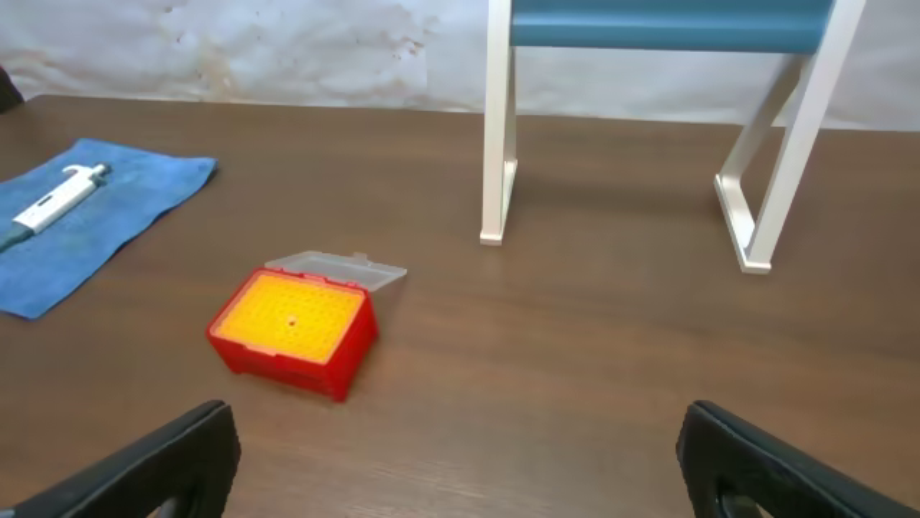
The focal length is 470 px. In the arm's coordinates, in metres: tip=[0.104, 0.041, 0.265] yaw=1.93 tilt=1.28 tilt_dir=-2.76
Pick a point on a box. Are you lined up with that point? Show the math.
Box: pixel (295, 331)
Where the gripper would land if it went straight down: below the picture
Error right in the picture ≈ -0.156 m
Error up in the picture ≈ 0.187 m
Picture right, in the arm's axes = (cos(yaw), sin(yaw)) = (cos(1.93), sin(1.93)) = (-0.352, 0.936)
Picture up, in the arm's axes = (-sin(yaw), cos(yaw)) = (-0.936, -0.352)
Move = error right × picture right + error up × picture up = -0.156 × (-0.352, 0.936) + 0.187 × (-0.936, -0.352) = (-0.120, -0.212) m
Target = tip + move = (0.104, 0.041) + (-0.120, -0.212) = (-0.016, -0.171) m
Distance to move = √((-0.120)² + (-0.212)²) = 0.244 m
Lined up (within 0.02 m)? 0.244 ≥ 0.02, so no
